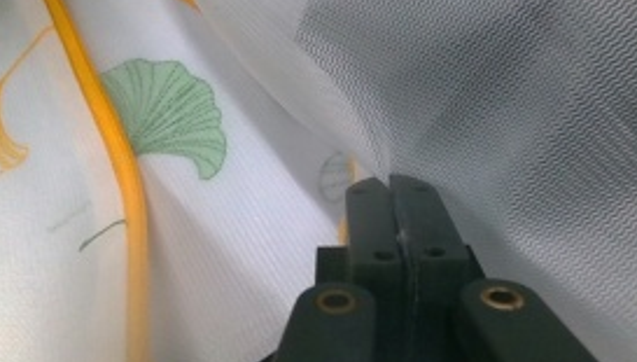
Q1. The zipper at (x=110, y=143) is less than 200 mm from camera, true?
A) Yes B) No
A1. A

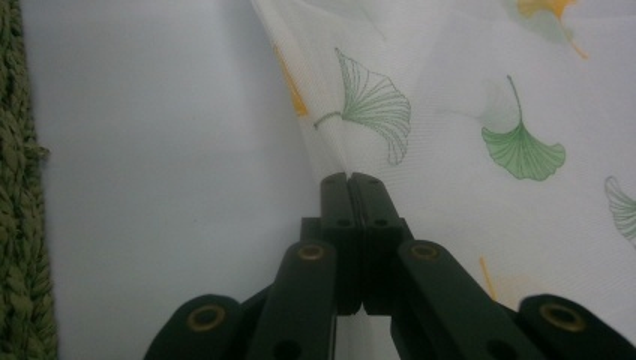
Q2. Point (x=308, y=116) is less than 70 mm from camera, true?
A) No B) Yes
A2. A

